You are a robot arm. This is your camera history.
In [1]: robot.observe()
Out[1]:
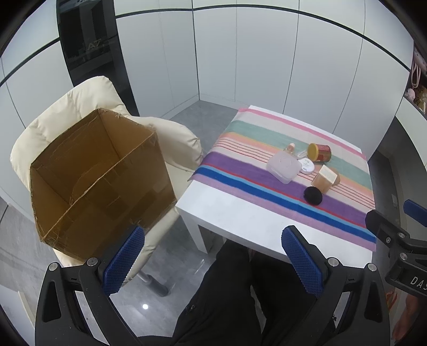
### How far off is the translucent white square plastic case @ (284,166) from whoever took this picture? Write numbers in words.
Forty centimetres

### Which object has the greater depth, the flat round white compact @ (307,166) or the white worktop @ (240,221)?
The flat round white compact

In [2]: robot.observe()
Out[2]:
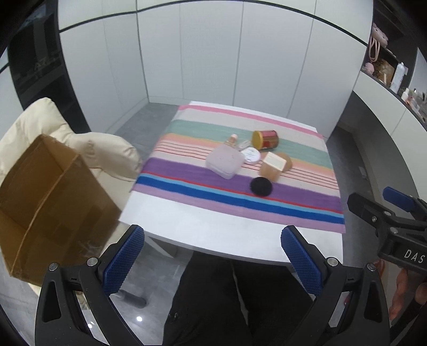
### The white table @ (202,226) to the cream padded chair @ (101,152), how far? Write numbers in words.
Thirty-six centimetres

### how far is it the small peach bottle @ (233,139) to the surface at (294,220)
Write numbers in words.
Twenty-eight centimetres

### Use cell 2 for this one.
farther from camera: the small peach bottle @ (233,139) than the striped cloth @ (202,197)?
Yes

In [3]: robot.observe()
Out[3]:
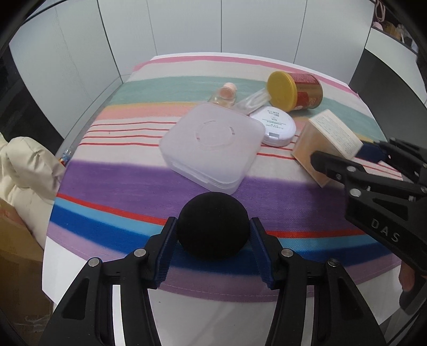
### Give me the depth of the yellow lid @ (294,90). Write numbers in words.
Fifteen centimetres

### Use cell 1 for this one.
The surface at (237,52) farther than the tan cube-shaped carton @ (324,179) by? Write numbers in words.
Sixty-nine centimetres

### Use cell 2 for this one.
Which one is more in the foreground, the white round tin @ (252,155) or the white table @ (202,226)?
The white table

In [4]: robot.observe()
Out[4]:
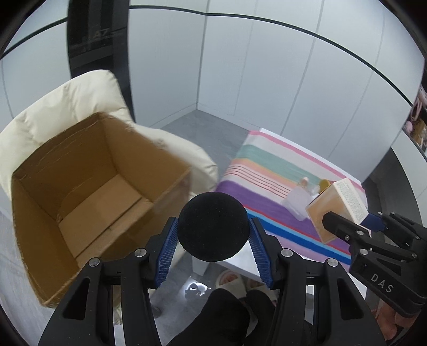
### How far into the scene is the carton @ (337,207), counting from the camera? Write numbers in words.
Twelve centimetres

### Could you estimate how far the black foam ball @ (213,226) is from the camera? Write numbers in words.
Eleven centimetres

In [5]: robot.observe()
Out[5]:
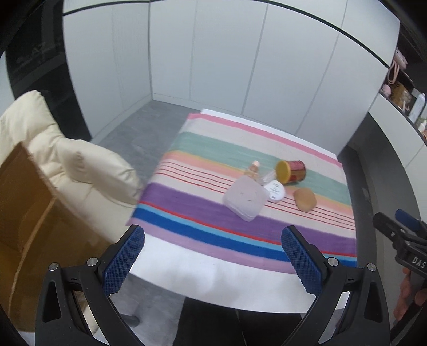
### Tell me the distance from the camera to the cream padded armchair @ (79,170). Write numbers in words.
Thirty-three centimetres

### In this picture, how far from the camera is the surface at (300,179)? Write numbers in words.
Thirty-seven centimetres

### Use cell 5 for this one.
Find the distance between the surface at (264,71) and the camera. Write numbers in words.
Ninety centimetres

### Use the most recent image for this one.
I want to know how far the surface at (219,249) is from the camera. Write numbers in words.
Twenty-eight centimetres

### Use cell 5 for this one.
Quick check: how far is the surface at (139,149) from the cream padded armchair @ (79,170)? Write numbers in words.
Seventy-three centimetres

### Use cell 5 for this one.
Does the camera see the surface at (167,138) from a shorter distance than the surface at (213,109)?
Yes

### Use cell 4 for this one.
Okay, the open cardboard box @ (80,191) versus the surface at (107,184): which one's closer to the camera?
The open cardboard box @ (80,191)

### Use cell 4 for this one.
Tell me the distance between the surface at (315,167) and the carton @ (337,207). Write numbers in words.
Forty-nine centimetres

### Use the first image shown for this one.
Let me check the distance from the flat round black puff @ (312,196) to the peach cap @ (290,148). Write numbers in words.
Seventeen centimetres

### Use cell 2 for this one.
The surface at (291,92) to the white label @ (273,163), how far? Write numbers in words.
One hundred one centimetres

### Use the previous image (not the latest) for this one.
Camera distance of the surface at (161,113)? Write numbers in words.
One hundred twenty-four centimetres

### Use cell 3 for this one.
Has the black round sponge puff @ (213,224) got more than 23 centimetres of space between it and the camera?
No

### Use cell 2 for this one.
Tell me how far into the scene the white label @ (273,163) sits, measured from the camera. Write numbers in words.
Thirty-seven centimetres

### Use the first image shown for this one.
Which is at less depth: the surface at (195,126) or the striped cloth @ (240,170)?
The striped cloth @ (240,170)

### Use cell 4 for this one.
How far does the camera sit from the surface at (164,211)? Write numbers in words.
Twenty centimetres

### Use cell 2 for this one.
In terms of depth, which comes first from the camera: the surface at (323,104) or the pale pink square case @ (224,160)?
The pale pink square case @ (224,160)

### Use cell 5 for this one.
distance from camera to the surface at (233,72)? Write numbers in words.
Ninety-nine centimetres

